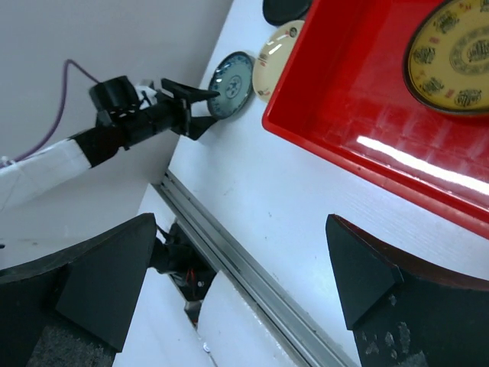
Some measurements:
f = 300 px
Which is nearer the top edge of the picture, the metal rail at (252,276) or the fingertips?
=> The fingertips are closer to the top edge than the metal rail at (252,276).
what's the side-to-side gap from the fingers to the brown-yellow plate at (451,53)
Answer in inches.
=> From here, 9.0in to the right.
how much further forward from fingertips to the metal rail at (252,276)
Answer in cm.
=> 13.0cm forward.
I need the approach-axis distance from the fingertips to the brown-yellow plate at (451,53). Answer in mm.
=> 242mm in the pointing direction.
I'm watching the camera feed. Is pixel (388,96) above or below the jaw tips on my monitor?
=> In the image, pixel (388,96) is above the jaw tips.
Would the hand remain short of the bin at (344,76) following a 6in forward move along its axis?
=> yes
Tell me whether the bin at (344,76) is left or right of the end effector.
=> Right for the bin at (344,76).
